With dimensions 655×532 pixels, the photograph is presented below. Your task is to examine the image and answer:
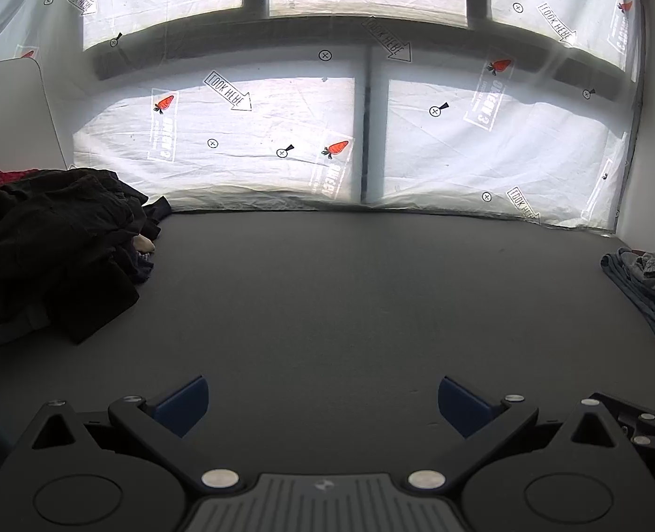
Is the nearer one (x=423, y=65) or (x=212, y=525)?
(x=212, y=525)

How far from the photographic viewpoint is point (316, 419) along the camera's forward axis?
1.288 feet

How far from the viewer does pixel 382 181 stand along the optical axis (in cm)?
89.7

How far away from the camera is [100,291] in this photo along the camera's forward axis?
536 mm

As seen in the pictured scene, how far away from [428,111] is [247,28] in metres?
0.484

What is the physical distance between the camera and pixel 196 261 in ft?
2.331

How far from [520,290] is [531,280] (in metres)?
0.061

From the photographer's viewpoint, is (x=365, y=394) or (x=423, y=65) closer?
(x=365, y=394)

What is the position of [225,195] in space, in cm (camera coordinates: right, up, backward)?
(-28.8, 20.2, -95.2)

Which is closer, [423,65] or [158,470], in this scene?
[158,470]

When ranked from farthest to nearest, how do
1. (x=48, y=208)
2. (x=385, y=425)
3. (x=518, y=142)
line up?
(x=518, y=142), (x=48, y=208), (x=385, y=425)

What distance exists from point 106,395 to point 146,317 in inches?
7.01

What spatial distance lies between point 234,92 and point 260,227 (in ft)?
1.158

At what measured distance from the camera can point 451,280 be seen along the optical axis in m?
0.645

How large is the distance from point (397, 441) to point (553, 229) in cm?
84.7

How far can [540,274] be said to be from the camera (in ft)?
2.199

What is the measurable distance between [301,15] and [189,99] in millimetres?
351

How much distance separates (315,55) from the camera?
2.375 ft

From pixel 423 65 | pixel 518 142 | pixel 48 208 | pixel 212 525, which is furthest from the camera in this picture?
pixel 518 142

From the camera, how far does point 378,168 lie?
87.7 cm

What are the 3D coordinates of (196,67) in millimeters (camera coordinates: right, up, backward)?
(-324, 506, -735)

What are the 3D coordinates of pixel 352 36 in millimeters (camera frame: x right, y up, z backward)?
(59, 542, -696)

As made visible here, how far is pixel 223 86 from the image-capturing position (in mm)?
771
